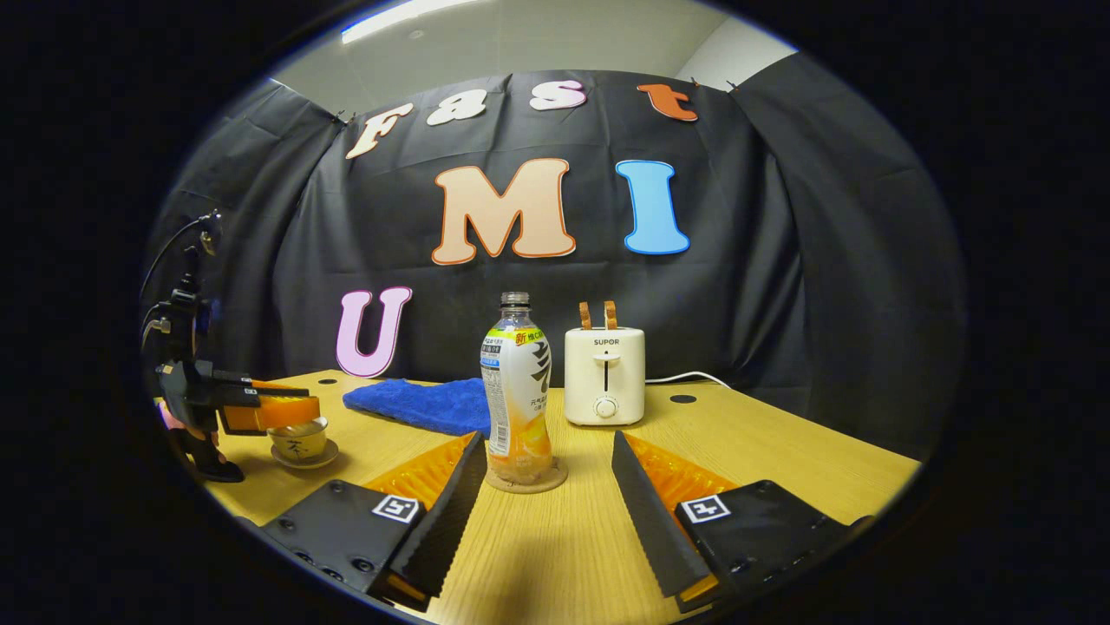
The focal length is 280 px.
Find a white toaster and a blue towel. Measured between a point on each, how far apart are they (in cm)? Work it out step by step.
White toaster: pixel (603, 352), depth ≈ 40.0 cm
Blue towel: pixel (445, 409), depth ≈ 40.4 cm
Difference in the image plane ≈ 27.0 cm
Depth difference = 40.4 − 40.0 = 0.4 cm
Total distance = √(difference in the image plane² + depth difference²) = √(27.0² + 0.4²) = 27.0 cm
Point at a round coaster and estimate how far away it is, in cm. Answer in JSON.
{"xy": [552, 478], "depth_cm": 25.2}
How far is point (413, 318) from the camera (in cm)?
73.3
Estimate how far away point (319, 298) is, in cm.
77.3
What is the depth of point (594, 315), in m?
0.676
